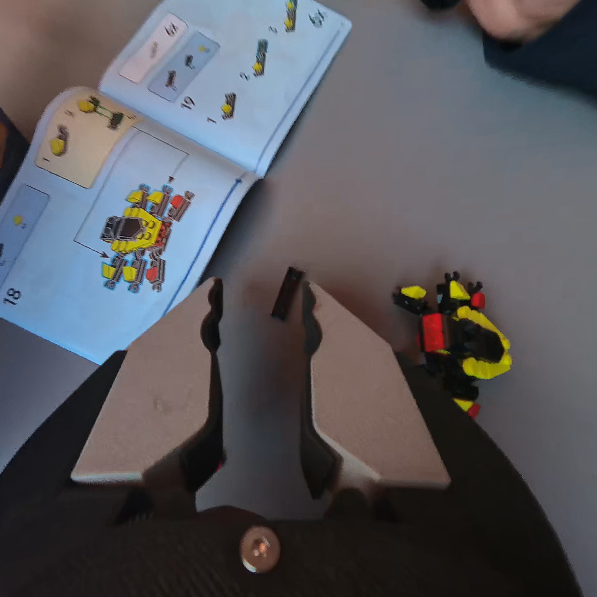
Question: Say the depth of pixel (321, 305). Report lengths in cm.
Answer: about 11.4 cm

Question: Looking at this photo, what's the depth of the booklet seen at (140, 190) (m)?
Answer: about 0.155 m

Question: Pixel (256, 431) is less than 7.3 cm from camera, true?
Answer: no

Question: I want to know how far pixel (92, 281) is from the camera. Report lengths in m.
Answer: about 0.147 m

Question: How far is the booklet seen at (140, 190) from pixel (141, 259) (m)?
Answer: about 0.033 m

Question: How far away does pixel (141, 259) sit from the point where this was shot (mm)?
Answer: about 151 mm

